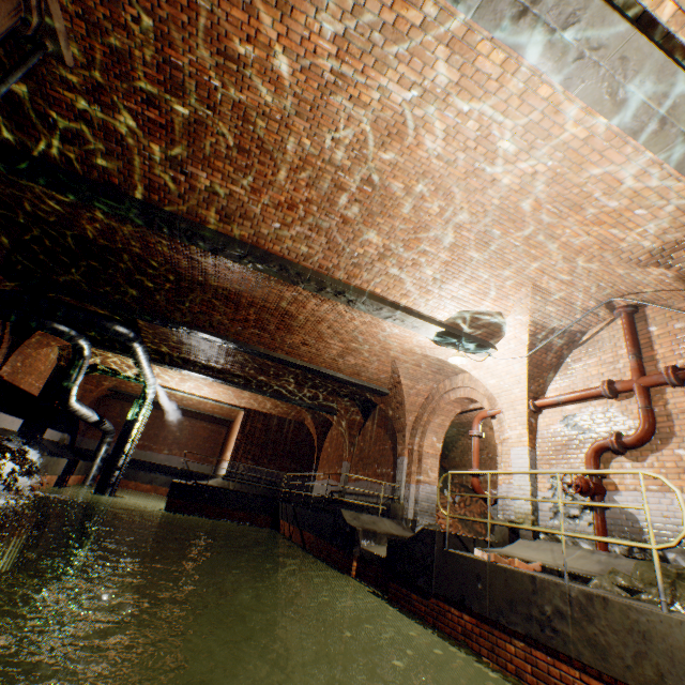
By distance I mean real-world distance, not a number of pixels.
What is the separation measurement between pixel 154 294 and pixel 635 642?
11045 mm

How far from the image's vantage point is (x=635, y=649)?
11.0 ft

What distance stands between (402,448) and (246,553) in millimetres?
9444

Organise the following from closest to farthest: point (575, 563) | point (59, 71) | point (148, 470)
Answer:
point (59, 71)
point (575, 563)
point (148, 470)

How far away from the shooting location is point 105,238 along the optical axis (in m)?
7.74

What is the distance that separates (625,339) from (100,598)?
20021 mm

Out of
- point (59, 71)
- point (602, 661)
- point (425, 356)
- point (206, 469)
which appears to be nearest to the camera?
point (602, 661)

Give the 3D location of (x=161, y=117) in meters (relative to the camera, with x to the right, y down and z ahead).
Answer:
(-2.55, -3.17, 4.82)

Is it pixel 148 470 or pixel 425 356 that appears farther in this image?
pixel 148 470

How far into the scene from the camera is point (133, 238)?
7.44 metres

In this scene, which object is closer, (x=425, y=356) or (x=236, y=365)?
(x=425, y=356)

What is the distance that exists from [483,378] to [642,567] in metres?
4.69

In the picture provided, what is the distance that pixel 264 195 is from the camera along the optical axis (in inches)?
223

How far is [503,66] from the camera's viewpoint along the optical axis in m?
3.38

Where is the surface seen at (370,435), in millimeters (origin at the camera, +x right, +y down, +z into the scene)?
(1262, 4120, 15242)

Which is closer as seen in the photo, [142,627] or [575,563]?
[575,563]

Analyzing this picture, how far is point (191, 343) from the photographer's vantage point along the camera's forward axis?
12906mm

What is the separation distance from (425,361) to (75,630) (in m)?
14.8

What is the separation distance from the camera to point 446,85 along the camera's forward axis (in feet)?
12.1

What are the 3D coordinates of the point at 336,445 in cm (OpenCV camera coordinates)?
(-32, 560, 1856)

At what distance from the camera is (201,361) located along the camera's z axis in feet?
46.7

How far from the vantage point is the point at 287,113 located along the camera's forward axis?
448 cm

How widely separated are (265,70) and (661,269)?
6270mm
